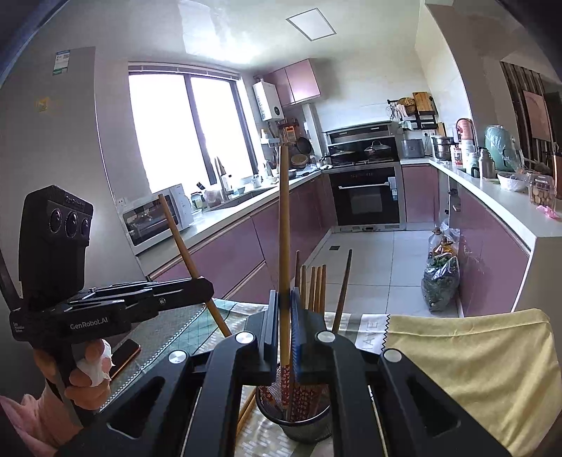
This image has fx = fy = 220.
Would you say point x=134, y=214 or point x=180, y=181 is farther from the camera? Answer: Point x=180, y=181.
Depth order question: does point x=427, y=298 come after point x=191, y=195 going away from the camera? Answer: No.
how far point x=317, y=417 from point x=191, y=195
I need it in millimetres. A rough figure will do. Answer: 1719 mm.
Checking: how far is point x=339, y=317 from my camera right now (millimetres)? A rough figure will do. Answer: 209 mm.
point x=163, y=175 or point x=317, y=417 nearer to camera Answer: Point x=317, y=417.
